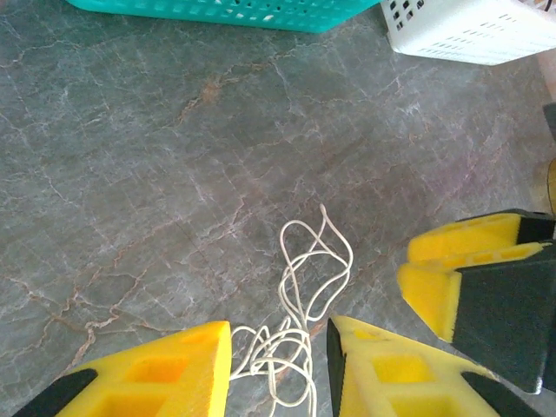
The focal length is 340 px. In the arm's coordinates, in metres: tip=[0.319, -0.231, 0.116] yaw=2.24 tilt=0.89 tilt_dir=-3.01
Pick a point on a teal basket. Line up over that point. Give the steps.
Teal basket: at (315, 16)
Where the gripper would land: (175, 323)
Error right in the picture ≈ 0.075 m
Error up in the picture ≈ 0.206 m
Picture right, in the arm's axes = (cos(yaw), sin(yaw)) = (cos(2.24), sin(2.24)) = (-0.620, 0.784)
Picture up, in the arm's axes = (-sin(yaw), cos(yaw)) = (-0.784, -0.620)
Move = error right · picture right + error up · picture up = 0.075 · (-0.620, 0.784) + 0.206 · (-0.784, -0.620) = (-0.208, -0.069) m
New position = tip + move = (0.319, -0.231) + (-0.208, -0.069) = (0.111, -0.300) m
Length of the move = √((-0.208)² + (-0.069)²) = 0.219 m
Lined up before the move (within 0.02 m)? 0.219 ≥ 0.02, so no
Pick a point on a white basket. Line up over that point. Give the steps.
White basket: at (489, 32)
Where the gripper would land: (175, 323)
Error right in the picture ≈ 0.231 m
Error up in the picture ≈ 0.232 m
Picture right, in the arm's axes = (cos(yaw), sin(yaw)) = (cos(2.24), sin(2.24)) = (-0.620, 0.784)
Picture up, in the arm's axes = (-sin(yaw), cos(yaw)) = (-0.784, -0.620)
Move = error right · picture right + error up · picture up = 0.231 · (-0.620, 0.784) + 0.232 · (-0.784, -0.620) = (-0.325, 0.037) m
New position = tip + move = (0.319, -0.231) + (-0.325, 0.037) = (-0.006, -0.194) m
Length of the move = √((-0.325)² + 0.037²) = 0.327 m
Lined up before the move (within 0.02 m)? 0.327 ≥ 0.02, so no
